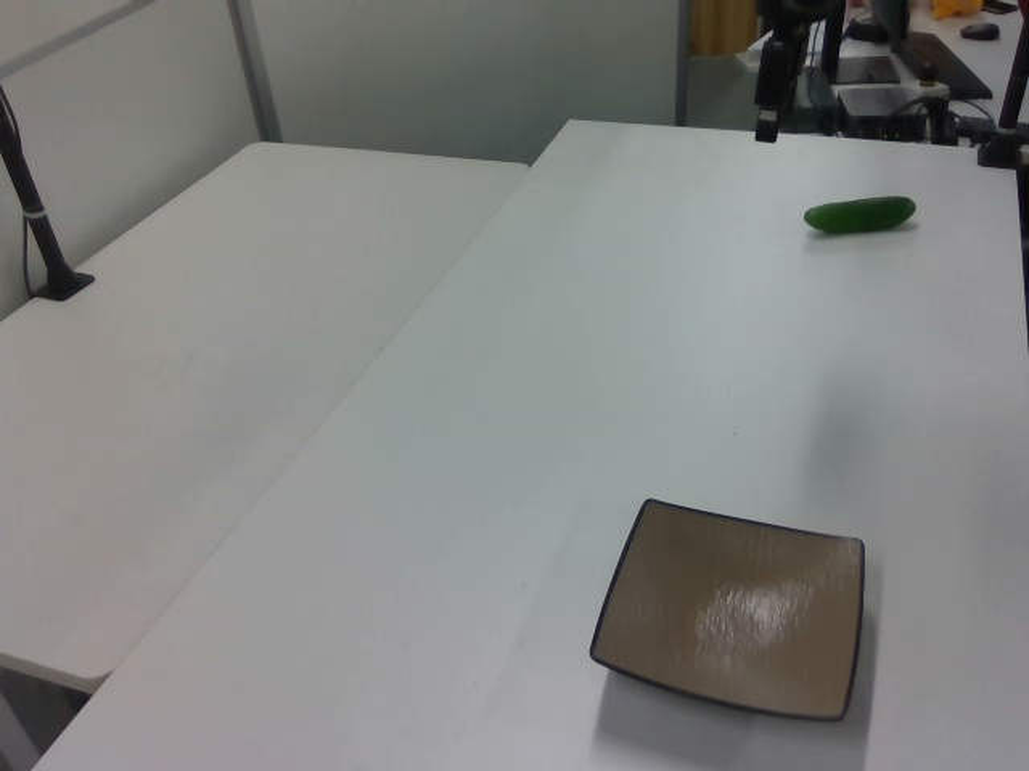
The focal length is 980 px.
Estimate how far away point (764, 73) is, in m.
0.953
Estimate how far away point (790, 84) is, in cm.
98.0
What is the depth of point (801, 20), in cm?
94.8
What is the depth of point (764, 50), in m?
0.944
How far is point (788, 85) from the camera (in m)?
0.982
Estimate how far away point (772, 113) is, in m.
0.986
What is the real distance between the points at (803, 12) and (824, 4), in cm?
2.2
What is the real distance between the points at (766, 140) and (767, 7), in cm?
13.0
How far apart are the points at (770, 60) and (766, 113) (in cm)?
5.9
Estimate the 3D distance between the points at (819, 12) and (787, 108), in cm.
14.2
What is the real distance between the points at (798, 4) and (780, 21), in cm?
2.3
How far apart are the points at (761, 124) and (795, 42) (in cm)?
8.3
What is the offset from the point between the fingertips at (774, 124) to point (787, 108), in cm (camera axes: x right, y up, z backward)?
2.2, 2.5, -2.8
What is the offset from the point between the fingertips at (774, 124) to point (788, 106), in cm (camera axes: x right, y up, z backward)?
2.3, 2.6, -2.6
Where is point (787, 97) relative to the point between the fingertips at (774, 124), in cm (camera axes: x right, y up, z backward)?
2.0, 3.5, -2.1
